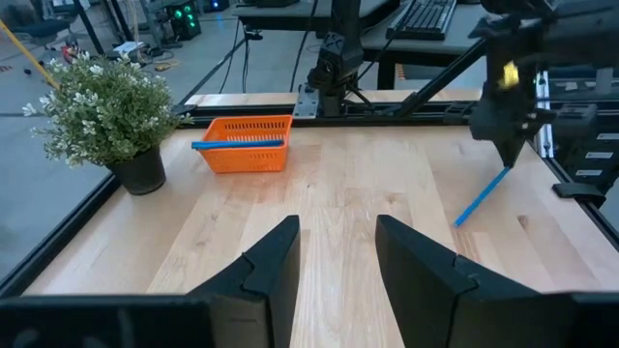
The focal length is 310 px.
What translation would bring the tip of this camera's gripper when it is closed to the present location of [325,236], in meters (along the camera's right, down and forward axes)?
(0.008, 0.062, 0.318)

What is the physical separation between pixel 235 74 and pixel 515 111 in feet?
10.800

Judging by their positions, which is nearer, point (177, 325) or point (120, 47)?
point (177, 325)

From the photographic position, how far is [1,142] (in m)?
2.629

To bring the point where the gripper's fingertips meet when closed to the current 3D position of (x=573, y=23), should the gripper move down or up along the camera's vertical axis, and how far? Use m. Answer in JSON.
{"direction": "up", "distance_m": 0.185}

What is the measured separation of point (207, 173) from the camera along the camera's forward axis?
22.11 inches

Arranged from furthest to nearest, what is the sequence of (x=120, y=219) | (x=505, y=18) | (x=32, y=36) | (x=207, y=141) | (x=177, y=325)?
(x=32, y=36), (x=207, y=141), (x=120, y=219), (x=505, y=18), (x=177, y=325)

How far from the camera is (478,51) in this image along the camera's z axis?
0.535m

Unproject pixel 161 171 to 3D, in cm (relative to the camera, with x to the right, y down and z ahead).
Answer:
(-25.7, -0.9, 53.1)

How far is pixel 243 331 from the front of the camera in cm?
4.5

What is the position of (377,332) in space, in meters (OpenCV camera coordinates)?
(0.067, 0.159, 0.319)

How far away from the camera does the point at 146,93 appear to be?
1.432ft

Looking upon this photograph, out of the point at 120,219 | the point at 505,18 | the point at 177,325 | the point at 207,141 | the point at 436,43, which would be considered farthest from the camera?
the point at 436,43

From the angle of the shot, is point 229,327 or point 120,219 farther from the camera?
point 120,219

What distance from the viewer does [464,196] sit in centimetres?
46.6

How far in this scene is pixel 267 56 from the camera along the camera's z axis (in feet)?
11.952

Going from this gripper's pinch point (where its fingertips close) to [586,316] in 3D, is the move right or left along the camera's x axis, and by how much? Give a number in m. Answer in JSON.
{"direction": "right", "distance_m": 0.021}

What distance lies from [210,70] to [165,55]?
1.049 metres

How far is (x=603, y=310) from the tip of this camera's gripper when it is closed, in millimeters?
78

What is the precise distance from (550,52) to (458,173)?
20.7cm

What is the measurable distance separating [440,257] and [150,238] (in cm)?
46.2

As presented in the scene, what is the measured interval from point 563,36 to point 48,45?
5062 millimetres

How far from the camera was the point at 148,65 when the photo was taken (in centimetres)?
381.6

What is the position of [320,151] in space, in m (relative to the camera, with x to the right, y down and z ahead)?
(0.016, -0.048, 0.590)

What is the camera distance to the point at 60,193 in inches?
79.01

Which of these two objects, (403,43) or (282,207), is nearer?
(282,207)

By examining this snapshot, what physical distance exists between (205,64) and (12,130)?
191.1 centimetres
